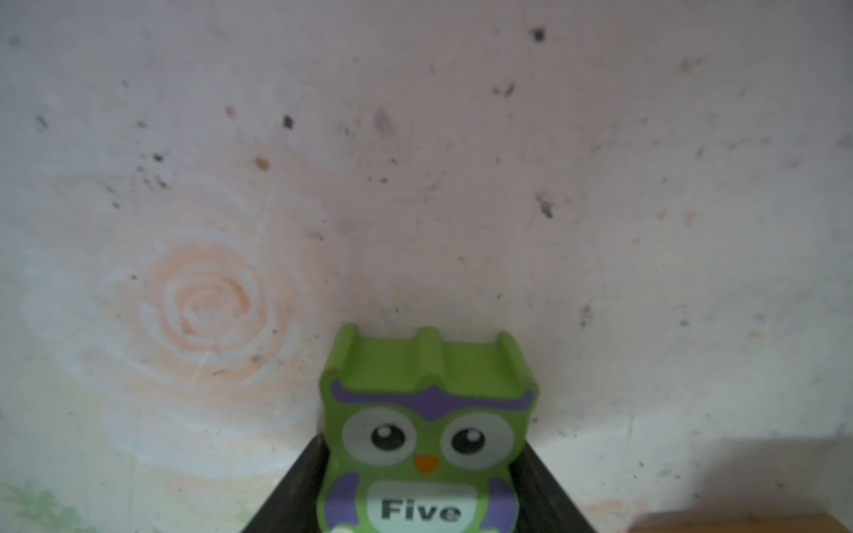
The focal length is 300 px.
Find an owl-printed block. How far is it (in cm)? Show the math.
Position in the image: (428, 404)
Edge pixels: (324, 428), (525, 433)
Size in the image = sqrt((525 - 324)^2 + (433 - 428)^2) = 201 px
Real size ≈ 4.7 cm
Depth = focal length * real size / size in the image = 300 * 4.7 / 201 = 7.0 cm
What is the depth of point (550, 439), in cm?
9.6
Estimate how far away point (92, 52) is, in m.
0.06
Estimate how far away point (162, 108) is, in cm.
6.1
